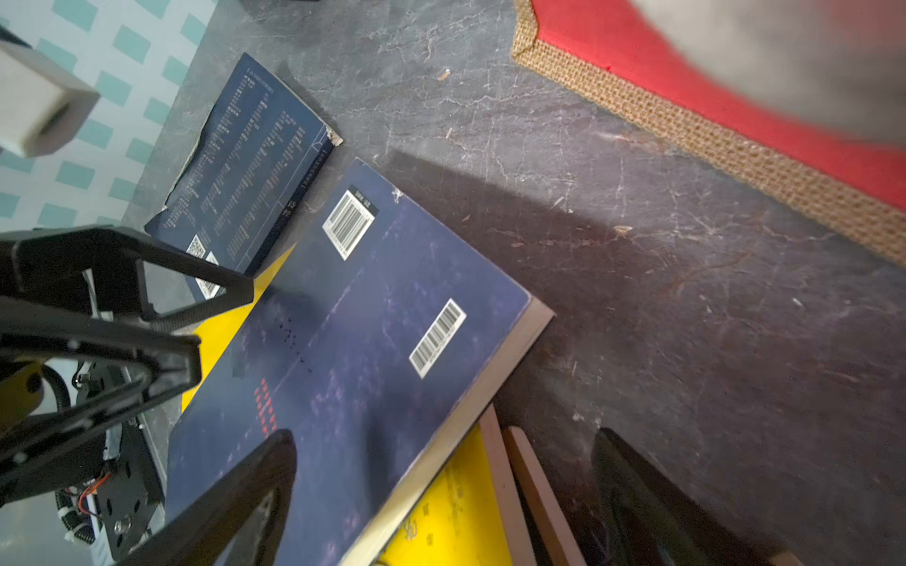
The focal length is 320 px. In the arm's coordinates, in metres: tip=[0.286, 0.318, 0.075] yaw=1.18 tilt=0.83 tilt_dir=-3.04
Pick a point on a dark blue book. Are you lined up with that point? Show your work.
Dark blue book: at (265, 142)
Going straight down, the gripper lands at: (457, 450)
Gap right in the image ≈ -0.195 m
Gap up in the image ≈ 0.189 m
Image right, in the arm's axes = (cos(yaw), sin(yaw)) = (cos(1.18), sin(1.18)) = (0.381, 0.925)
Image up, in the arm's axes = (-sin(yaw), cos(yaw)) = (-0.925, 0.381)
Move = gap right × image right + gap up × image up = -0.195 × (0.381, 0.925) + 0.189 × (-0.925, 0.381) = (-0.249, -0.108) m
Target = tip + move = (0.286, 0.318) + (-0.249, -0.108) = (0.037, 0.210) m
Length of the move = √((-0.249)² + (-0.108)²) = 0.271 m
Lined up (within 0.02 m)? 0.271 ≥ 0.02, so no
